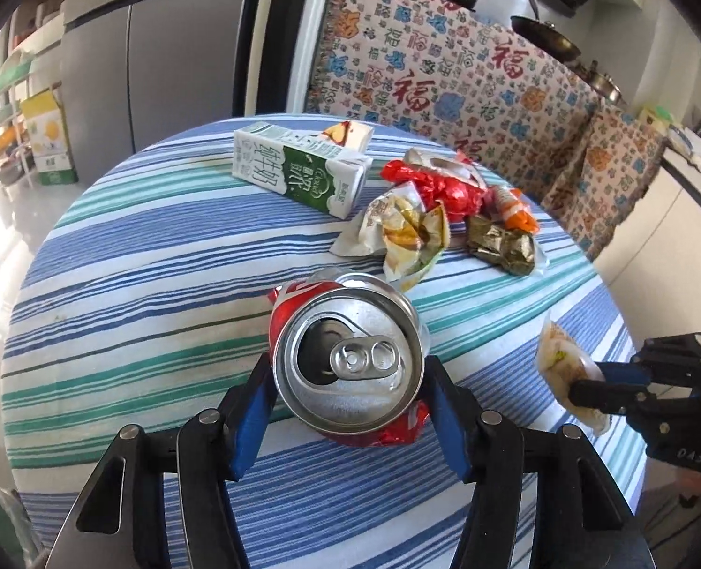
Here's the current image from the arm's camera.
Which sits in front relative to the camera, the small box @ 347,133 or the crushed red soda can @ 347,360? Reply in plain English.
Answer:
Between the small box @ 347,133 and the crushed red soda can @ 347,360, the one that comes first in depth is the crushed red soda can.
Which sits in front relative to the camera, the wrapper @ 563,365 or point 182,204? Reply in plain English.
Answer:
Between the wrapper @ 563,365 and point 182,204, the one that comes first in depth is the wrapper @ 563,365.
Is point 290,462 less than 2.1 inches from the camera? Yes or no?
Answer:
no
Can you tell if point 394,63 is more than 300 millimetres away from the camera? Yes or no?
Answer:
yes
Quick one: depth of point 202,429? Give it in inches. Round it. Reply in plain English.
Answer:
From the lens, point 202,429 is about 3 inches away.
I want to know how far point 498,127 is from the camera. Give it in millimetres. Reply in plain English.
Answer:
The distance from the camera to point 498,127 is 712 millimetres.
